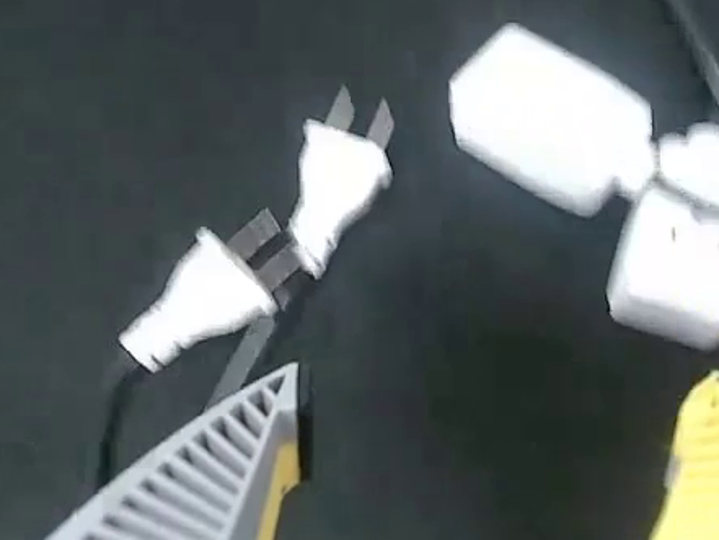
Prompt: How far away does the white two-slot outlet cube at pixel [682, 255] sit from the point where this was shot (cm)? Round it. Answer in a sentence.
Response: The camera is 19 centimetres from the white two-slot outlet cube at pixel [682, 255].

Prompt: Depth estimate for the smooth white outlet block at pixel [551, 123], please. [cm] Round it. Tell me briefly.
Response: About 20 centimetres from the camera.

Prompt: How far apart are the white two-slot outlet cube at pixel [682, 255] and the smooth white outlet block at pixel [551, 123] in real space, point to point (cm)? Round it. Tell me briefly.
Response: Roughly 5 centimetres.

